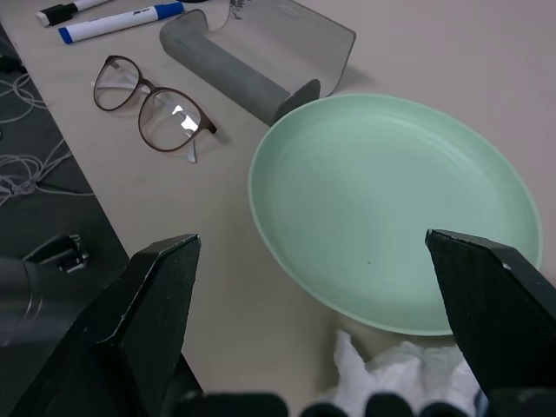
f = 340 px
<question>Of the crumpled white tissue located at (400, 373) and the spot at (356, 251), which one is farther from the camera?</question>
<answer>spot at (356, 251)</answer>
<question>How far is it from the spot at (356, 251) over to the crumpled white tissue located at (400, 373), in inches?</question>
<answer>2.8</answer>
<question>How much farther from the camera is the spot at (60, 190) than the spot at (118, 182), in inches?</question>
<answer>30.2</answer>
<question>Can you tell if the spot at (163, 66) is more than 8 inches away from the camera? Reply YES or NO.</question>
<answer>YES</answer>
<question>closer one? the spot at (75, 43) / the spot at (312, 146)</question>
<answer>spot at (312, 146)</answer>
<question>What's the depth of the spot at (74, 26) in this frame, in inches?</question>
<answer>12.5</answer>
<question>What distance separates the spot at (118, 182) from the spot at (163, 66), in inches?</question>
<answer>5.2</answer>
